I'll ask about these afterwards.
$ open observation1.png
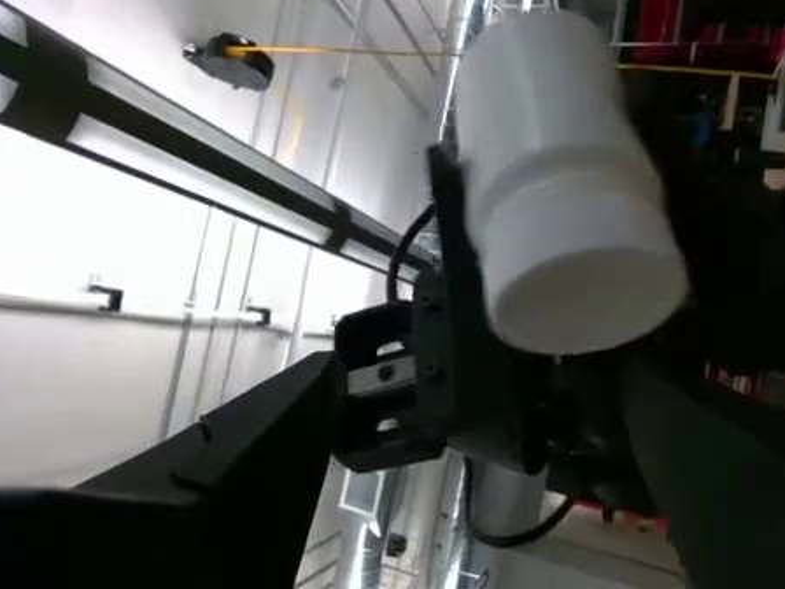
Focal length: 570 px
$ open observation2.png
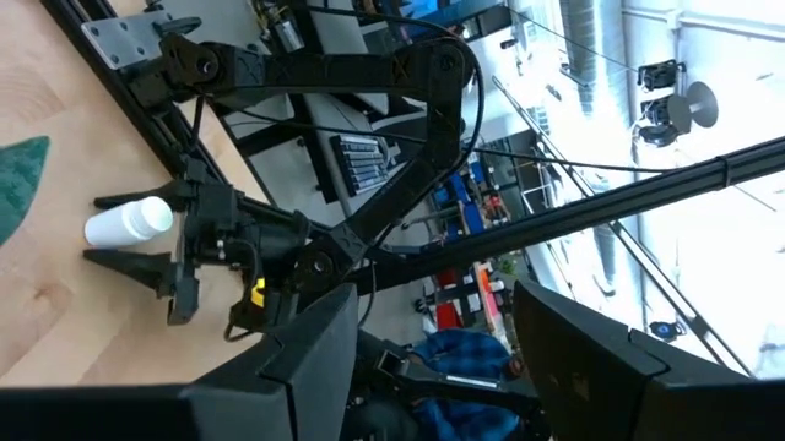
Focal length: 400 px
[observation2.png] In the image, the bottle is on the left.
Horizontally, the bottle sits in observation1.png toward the right.
